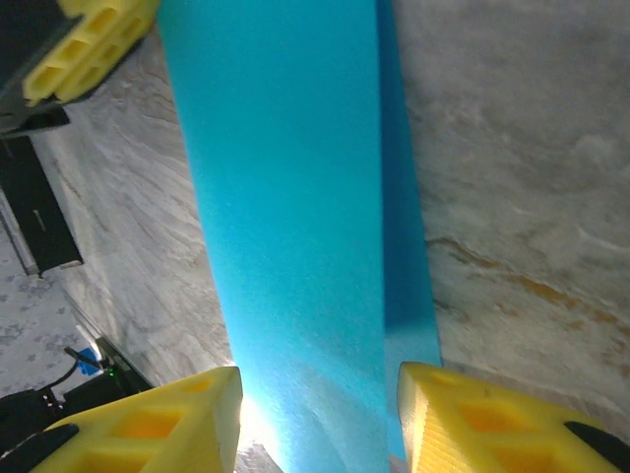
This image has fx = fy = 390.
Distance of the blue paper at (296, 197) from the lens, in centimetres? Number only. 11.6
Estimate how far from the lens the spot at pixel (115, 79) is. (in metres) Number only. 0.187
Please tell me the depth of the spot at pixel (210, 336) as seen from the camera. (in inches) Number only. 8.5
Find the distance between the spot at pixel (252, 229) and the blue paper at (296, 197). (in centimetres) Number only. 3.1
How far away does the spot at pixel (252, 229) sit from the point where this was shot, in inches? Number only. 5.5
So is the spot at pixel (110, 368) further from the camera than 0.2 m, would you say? yes
